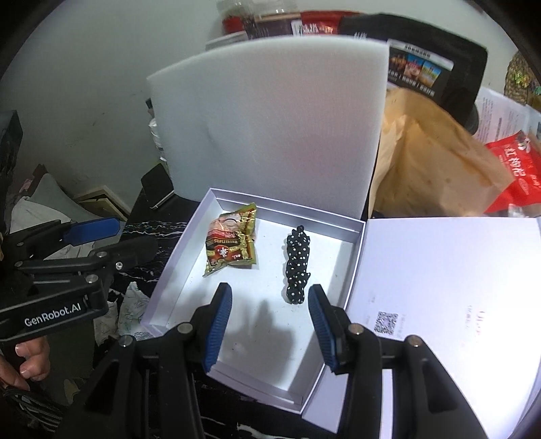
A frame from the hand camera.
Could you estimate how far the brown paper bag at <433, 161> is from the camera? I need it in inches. It's 5.8 in away.
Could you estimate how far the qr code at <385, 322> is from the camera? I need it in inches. It's 6.0 in away.
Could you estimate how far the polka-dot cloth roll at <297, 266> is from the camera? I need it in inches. It's 10.1 in away.
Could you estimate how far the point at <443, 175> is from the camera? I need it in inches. It's 5.7 in away.
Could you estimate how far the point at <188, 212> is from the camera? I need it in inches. It's 14.7 in away.
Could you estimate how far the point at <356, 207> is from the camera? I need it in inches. It's 8.6 in away.
